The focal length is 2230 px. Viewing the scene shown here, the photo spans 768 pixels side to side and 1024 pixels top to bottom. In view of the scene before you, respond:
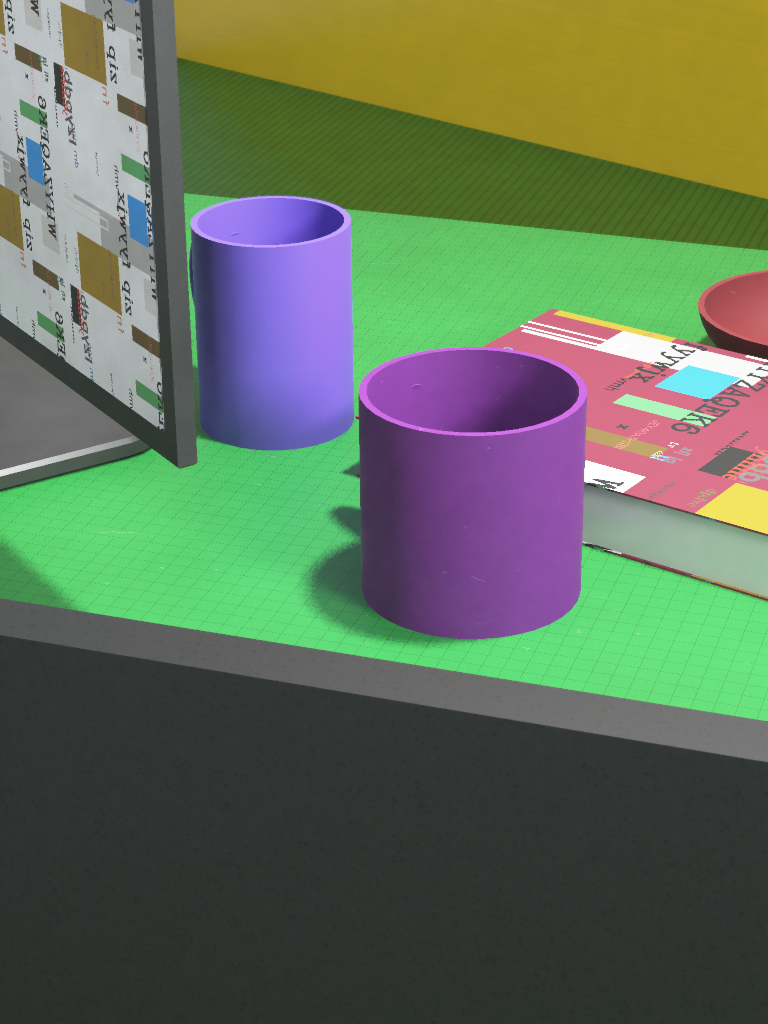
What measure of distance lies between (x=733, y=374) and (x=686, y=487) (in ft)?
0.41

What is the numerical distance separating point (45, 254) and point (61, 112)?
0.07 meters

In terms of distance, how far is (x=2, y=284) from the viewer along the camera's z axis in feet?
2.99

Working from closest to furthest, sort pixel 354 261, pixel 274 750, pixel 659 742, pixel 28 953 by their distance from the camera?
pixel 659 742 → pixel 274 750 → pixel 28 953 → pixel 354 261

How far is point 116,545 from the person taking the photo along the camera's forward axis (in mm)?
928

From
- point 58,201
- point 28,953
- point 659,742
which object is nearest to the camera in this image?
point 659,742

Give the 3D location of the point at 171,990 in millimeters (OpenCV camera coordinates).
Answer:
(-64, 145, 673)

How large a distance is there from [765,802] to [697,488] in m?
0.34

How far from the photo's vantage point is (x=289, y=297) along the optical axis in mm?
982

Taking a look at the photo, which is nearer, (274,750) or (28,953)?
(274,750)

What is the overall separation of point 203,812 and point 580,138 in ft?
13.39

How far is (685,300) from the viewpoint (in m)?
1.18

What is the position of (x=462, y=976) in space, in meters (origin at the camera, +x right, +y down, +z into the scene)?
(0.022, 0.132, 0.635)

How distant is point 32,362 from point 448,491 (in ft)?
1.08

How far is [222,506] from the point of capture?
0.96 metres

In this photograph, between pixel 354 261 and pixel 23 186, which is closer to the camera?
pixel 23 186

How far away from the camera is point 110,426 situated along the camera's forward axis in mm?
1014

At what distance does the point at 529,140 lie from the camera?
184.93 inches

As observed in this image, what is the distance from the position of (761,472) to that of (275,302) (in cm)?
22.6

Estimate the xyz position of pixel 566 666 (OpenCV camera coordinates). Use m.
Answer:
(0.068, 0.058, 0.834)

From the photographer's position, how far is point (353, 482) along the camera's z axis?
0.98 meters

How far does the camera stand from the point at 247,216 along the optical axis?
1034 mm
